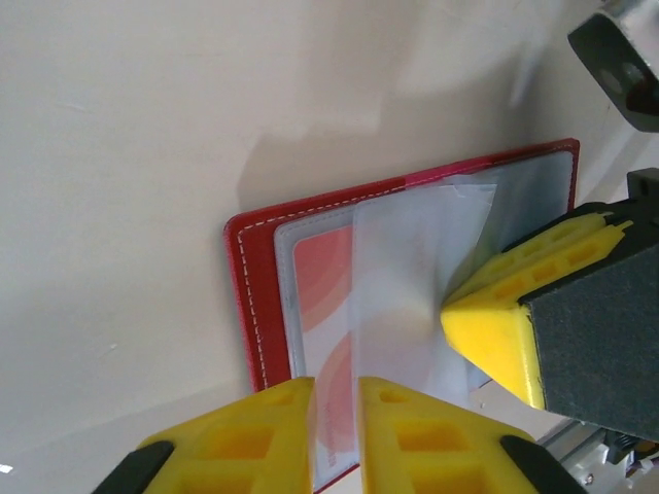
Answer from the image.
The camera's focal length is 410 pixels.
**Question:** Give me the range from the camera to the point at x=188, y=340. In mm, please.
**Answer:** 104 mm

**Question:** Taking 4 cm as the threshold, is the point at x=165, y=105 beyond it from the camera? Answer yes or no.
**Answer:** yes

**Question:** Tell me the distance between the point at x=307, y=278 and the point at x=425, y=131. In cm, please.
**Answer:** 6.0 cm

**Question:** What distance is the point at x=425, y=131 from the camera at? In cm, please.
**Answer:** 12.8 cm

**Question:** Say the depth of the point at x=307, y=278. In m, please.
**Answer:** 0.113 m

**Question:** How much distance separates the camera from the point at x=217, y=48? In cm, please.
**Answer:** 8.9 cm

